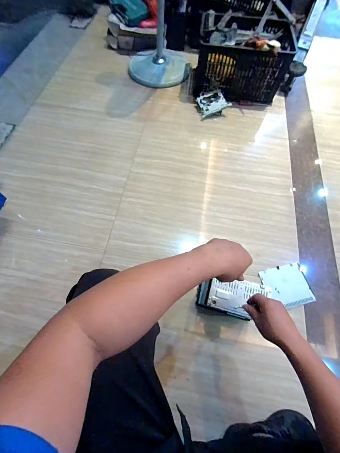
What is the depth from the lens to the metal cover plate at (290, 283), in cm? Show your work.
Opposite edges: (278, 266), (293, 308)
Actual size across the line of sight ≈ 17.6 cm
Apparent size = √((293 − 278)² + (308 − 266)²) = 45 px
Focal length ≈ 220 px
Distance from the camera = focal length × actual size ÷ apparent size = 220 × 17.6 ÷ 45 = 86.0 cm
